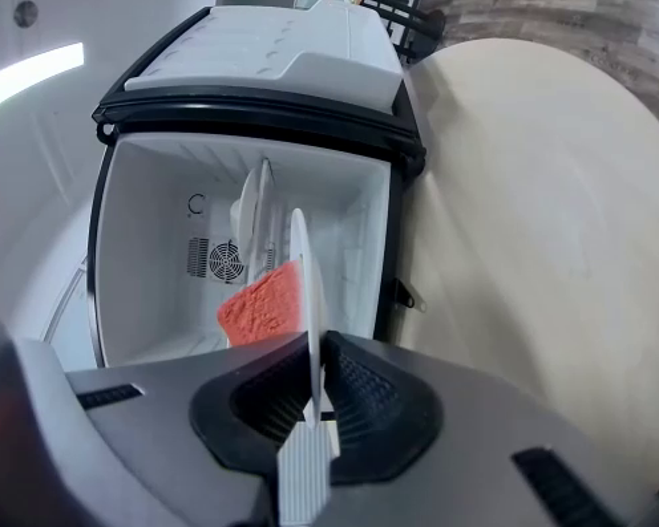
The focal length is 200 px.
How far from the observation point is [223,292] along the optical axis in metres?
0.432

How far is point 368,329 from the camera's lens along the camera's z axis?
281 mm

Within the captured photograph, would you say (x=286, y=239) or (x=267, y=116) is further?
(x=286, y=239)

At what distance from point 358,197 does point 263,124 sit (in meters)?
0.201

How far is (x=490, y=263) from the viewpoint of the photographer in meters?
0.156

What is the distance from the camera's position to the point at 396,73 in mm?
165

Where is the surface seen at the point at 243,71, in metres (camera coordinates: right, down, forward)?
(-0.104, -0.229, 0.166)

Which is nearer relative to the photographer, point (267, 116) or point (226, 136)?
point (267, 116)

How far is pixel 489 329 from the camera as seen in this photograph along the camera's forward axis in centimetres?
15.2

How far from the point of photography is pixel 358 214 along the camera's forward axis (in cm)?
34.7

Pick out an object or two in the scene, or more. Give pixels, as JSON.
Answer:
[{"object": "plate", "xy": [314, 313]}, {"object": "slice", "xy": [258, 305]}]

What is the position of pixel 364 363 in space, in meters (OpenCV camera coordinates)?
(0.015, 0.041, 0.080)

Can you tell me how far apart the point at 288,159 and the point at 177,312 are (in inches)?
17.02

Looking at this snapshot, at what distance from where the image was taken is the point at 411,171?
260mm

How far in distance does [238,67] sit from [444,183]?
0.322 meters

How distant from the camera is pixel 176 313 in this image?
0.407 metres

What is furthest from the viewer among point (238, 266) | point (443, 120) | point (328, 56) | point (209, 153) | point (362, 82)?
point (238, 266)

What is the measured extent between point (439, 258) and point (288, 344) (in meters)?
0.207
